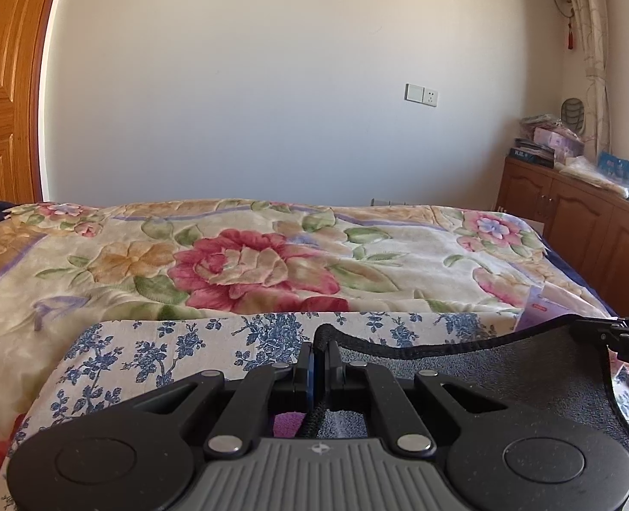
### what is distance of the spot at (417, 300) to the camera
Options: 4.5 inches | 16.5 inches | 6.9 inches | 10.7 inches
16.5 inches

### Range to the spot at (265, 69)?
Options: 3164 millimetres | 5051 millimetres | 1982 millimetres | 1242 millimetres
1242 millimetres

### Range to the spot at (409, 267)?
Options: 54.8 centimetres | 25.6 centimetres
54.8 centimetres

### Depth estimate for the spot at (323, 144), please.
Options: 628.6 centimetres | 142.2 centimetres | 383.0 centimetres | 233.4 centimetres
142.2 centimetres

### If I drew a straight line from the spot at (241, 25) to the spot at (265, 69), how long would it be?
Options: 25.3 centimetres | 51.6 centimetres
25.3 centimetres

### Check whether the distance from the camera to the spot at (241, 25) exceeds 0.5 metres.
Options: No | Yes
Yes

